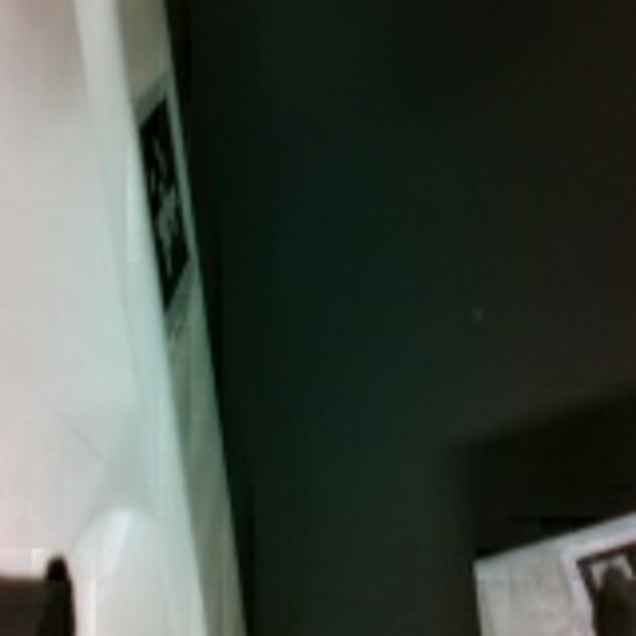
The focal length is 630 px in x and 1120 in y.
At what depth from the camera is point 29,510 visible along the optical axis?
153mm

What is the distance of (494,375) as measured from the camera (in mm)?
144

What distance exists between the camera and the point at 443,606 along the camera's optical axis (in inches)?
6.14

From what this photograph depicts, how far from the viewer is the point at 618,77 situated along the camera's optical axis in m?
0.13

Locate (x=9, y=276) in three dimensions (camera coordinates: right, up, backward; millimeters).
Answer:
(-70, 5, -140)

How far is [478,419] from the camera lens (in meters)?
0.15

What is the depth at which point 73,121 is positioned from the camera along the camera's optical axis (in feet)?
0.43

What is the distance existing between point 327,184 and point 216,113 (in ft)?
0.08

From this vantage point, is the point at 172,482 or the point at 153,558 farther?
the point at 153,558

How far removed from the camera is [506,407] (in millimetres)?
145

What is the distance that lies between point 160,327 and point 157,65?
0.098ft

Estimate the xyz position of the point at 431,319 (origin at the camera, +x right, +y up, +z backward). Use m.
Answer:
(0.025, 0.000, -0.141)

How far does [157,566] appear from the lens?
142 mm

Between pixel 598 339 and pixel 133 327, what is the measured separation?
0.341 ft

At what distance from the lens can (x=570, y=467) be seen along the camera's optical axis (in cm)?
14.8

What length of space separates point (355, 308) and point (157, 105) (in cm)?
5.0

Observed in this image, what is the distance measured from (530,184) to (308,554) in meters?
0.07

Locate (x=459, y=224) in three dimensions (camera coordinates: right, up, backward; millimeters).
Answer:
(30, 11, -137)

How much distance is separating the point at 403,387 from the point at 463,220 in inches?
0.99

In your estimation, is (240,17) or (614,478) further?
(614,478)

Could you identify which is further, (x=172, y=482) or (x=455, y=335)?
(x=455, y=335)
